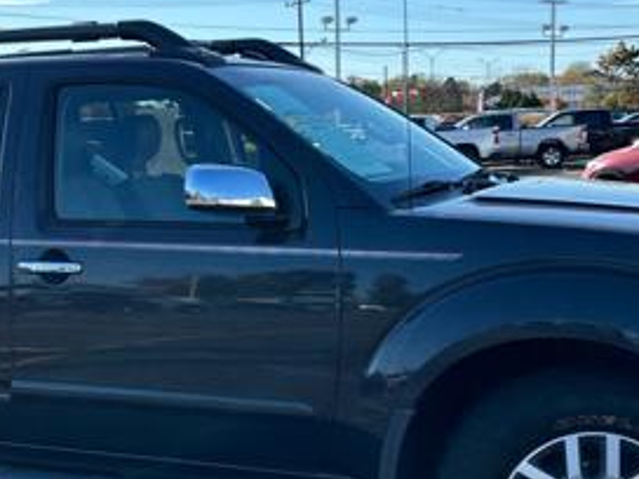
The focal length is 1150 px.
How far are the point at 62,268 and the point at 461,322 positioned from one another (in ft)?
4.56

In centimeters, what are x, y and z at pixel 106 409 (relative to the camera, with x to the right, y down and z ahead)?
(-74, 59, 396)

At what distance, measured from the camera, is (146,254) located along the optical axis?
3.87 meters

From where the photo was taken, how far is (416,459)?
12.3ft

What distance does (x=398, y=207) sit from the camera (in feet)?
12.4

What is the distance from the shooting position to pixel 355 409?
145 inches

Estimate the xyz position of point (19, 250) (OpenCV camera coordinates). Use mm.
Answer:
(-1070, 38, 4040)

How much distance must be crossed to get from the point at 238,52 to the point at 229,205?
1.33 metres

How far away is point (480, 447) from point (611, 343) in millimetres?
508

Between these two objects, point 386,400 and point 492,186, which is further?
point 492,186

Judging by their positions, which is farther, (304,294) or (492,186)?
(492,186)

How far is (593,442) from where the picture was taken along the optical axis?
11.7 ft

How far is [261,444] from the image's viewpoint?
3824mm

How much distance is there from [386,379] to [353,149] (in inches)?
34.7

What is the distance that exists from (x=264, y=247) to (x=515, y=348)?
2.79 ft

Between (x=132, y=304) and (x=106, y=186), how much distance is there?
459 millimetres

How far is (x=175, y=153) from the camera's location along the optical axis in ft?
13.2

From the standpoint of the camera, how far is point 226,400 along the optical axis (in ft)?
12.5

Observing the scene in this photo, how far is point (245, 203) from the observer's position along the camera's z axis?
12.1 feet

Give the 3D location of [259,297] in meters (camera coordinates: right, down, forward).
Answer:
(-0.20, 0.19, 3.75)
